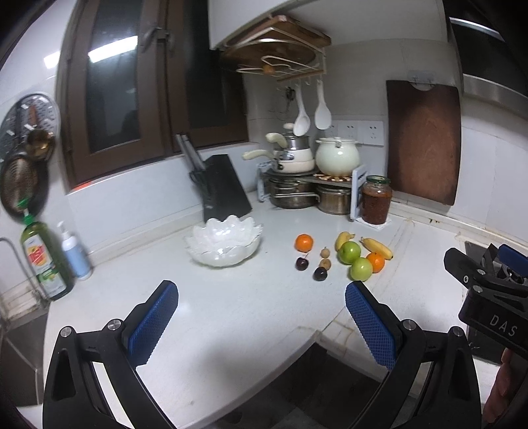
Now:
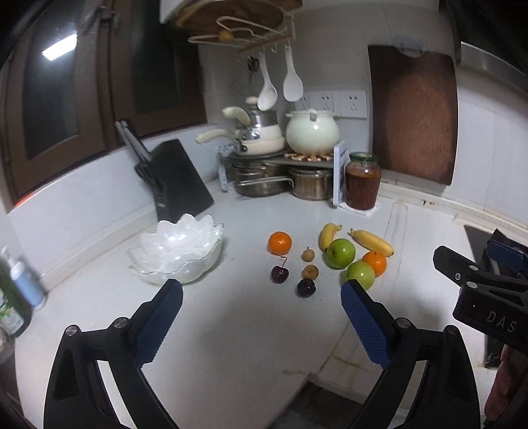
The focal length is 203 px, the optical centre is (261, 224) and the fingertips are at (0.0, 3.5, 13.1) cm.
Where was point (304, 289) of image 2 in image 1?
[318, 274]
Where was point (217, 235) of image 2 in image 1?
[257, 232]
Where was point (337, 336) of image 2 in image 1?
[339, 308]
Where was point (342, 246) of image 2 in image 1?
[350, 247]
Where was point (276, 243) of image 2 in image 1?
[301, 242]
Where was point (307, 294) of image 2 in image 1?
[321, 278]
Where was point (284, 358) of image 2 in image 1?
[299, 318]
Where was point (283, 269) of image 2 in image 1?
[305, 260]
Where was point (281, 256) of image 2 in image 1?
[305, 252]
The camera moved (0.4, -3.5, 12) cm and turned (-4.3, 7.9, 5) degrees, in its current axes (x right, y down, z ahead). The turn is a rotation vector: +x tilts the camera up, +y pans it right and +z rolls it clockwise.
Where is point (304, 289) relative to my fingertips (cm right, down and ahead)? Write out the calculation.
Same point in image 1: (318, 274)
Lens distortion: small
With the camera's turn undone = (318, 274) rotated by (4.3, -7.9, -5) degrees = (291, 253)
Parallax in y = 253 - 289 = -36 px
Pixels from centre = 253 - 224 = 29 px
Depth = (focal length * move down - pixels from centre * move ahead) / parallax = (203 * (-3.5) - 29 * 12) / (-36) = (-710.5 - 348) / (-36) = -1058.5 / (-36) = 29.4 cm
Right of the camera: about 6.5 cm
Down from the camera: about 10.0 cm
From the fingertips = (right, down, depth) - fingertips = (6.5, 10.0, 29.4) - (0.0, 3.5, 13.1) = (6.5, 6.5, 16.3) cm
Between the fingers? no
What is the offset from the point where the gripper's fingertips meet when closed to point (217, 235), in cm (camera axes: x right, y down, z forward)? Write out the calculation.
Same point in image 1: (257, 232)
Lens distortion: small
With the camera's turn undone = (257, 232) rotated by (4.3, -7.9, -5) degrees = (229, 218)
Parallax in y = 218 - 235 = -17 px
Pixels from centre = 218 - 224 = -6 px
Depth = (focal length * move down - pixels from centre * move ahead) / parallax = (203 * (-3.5) - (-6) * 12) / (-17) = (-710.5 - (-72)) / (-17) = -638.5 / (-17) = 37.6 cm
Right of the camera = (x - centre x) * depth / focal length = (217 - 261) * 37.6 / 203 = -8.1 cm
Down from the camera = (y - centre y) * depth / focal length = (235 - 224) * 37.6 / 203 = 2.0 cm
From the fingertips = (right, down, depth) - fingertips = (-8.1, 2.0, 37.6) - (0.0, 3.5, 13.1) = (-8.1, -1.5, 24.5) cm
Between the fingers? no
